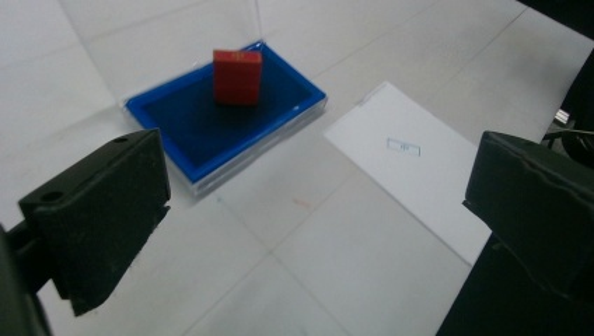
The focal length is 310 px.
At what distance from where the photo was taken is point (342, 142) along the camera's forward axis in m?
0.253

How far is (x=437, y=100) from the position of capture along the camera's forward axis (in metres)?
0.307

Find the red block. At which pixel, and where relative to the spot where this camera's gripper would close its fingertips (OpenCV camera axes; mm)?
(237, 77), offset (-46, -58, 104)

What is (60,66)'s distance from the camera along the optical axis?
241 mm

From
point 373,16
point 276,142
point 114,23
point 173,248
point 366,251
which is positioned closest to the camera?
point 173,248

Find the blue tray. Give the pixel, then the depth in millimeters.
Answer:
[174, 119], 217 millimeters

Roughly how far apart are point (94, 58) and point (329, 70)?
207 mm

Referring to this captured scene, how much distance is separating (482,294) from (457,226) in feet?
0.162

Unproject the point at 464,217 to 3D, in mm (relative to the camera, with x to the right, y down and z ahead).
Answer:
(131, 39, 236)

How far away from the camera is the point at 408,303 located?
0.635 feet

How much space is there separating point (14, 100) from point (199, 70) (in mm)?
131

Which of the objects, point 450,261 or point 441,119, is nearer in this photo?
point 450,261

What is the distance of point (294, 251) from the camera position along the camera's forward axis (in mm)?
197

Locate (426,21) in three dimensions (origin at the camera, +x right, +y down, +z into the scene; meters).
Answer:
(0.166, -0.188, 0.387)

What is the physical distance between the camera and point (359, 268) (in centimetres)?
20.0

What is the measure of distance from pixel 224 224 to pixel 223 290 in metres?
0.041

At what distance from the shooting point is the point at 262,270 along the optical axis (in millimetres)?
187

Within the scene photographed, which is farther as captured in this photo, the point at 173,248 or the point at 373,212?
the point at 373,212

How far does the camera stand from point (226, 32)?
0.301m
